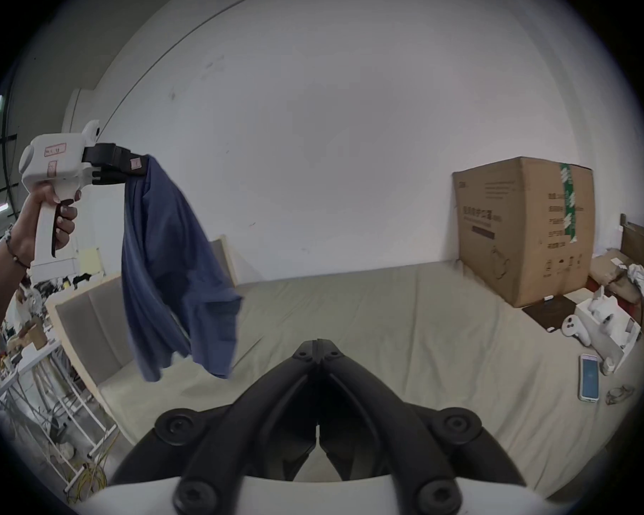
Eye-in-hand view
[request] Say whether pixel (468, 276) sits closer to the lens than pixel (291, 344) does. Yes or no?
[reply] No.
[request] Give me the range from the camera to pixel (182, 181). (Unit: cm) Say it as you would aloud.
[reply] One hundred thirty-two centimetres.
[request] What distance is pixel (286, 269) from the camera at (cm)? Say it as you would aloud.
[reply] One hundred thirty-two centimetres.
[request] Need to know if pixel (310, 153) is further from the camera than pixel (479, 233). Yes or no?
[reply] Yes.
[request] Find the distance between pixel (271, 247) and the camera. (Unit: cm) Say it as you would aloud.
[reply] One hundred thirty centimetres.
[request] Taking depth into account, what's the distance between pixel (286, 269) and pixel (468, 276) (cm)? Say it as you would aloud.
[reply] One hundred seven centimetres.
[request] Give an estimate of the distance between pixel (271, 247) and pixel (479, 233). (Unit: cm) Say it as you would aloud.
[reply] One hundred twenty centimetres.
